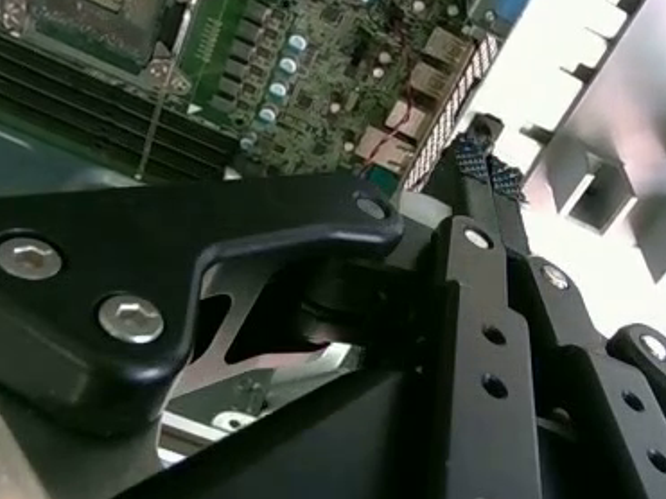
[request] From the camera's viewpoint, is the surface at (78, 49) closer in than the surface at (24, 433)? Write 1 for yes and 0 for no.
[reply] 0
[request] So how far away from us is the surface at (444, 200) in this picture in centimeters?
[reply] 14.7
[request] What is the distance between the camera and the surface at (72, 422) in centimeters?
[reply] 7.4
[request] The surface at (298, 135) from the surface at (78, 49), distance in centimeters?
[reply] 11.4
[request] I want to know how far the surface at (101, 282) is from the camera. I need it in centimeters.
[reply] 7.9
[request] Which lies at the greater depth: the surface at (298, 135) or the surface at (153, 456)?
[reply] surface at (298, 135)
